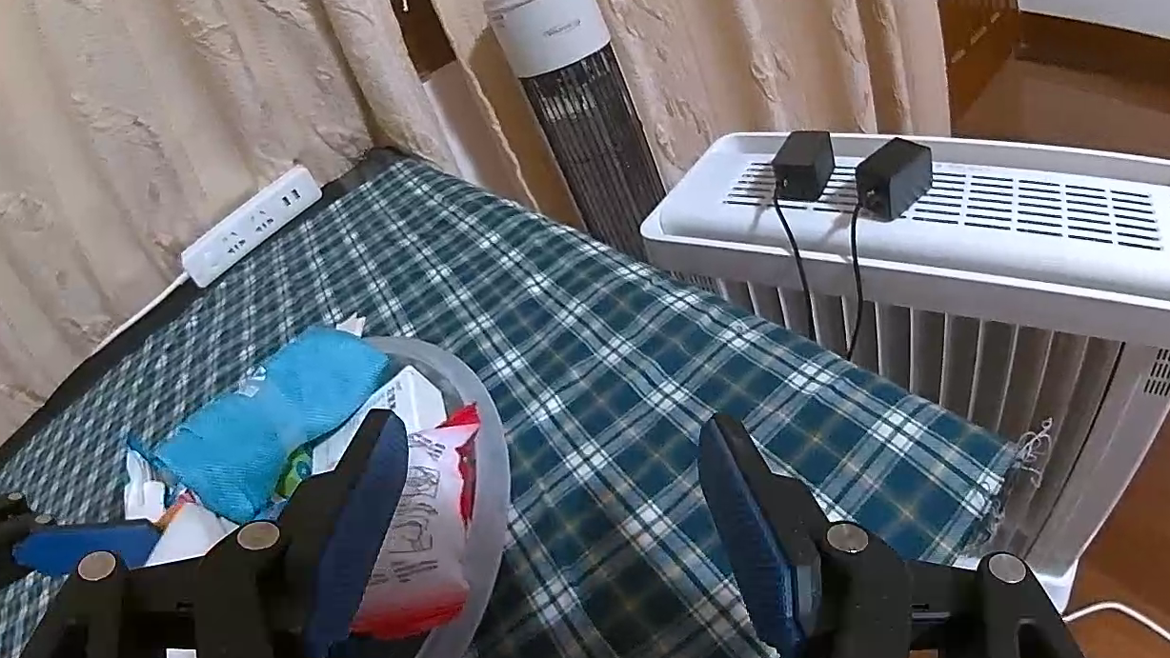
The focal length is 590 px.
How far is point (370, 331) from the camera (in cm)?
34.7
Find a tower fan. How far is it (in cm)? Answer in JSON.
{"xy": [566, 78], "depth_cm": 62.3}
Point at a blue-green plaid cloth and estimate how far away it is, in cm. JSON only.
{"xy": [643, 428], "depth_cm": 20.6}
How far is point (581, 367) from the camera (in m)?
0.248
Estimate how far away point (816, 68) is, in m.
0.884
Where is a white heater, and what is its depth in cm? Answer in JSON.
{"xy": [978, 238], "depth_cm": 36.4}
